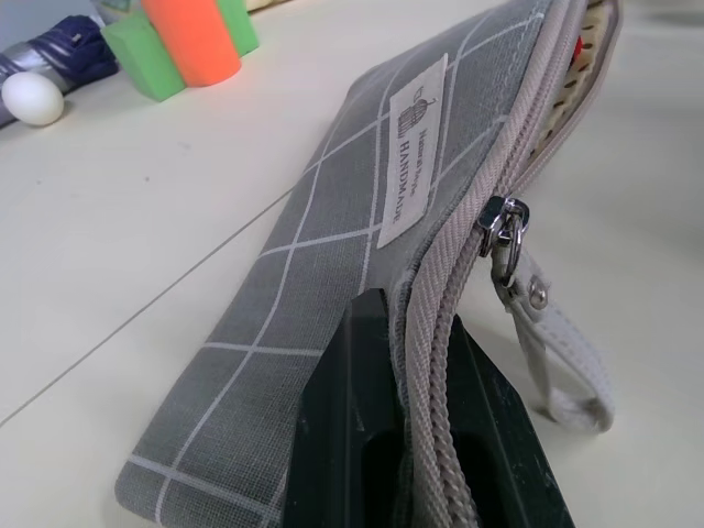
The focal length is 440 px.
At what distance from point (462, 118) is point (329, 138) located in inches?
3.56

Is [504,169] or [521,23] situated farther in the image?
[521,23]

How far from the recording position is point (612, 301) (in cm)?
12.7

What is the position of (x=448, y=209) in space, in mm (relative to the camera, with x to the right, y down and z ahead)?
(17, -10, 77)

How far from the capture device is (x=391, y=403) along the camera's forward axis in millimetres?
61

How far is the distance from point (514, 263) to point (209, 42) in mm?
336

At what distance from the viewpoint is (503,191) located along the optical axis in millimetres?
80

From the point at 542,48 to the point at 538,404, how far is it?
0.276ft

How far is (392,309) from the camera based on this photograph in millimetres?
73

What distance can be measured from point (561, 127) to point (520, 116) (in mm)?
26

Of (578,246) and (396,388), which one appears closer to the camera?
(396,388)

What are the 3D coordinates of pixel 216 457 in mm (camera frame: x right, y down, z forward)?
(-34, 47, 107)

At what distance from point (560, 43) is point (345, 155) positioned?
80mm

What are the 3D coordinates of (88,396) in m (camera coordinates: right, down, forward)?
(-0.094, 0.047, 0.154)

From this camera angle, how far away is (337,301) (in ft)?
0.40

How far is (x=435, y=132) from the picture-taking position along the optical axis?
11.7 centimetres

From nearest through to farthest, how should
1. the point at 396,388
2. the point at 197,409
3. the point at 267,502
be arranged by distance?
the point at 396,388 → the point at 267,502 → the point at 197,409

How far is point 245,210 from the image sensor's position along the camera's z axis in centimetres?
21.4

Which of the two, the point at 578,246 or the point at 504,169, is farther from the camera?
the point at 578,246

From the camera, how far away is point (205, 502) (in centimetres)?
10.1

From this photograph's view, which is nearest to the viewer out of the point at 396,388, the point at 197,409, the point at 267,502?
the point at 396,388

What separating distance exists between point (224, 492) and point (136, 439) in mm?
48

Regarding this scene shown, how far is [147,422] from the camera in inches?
5.32
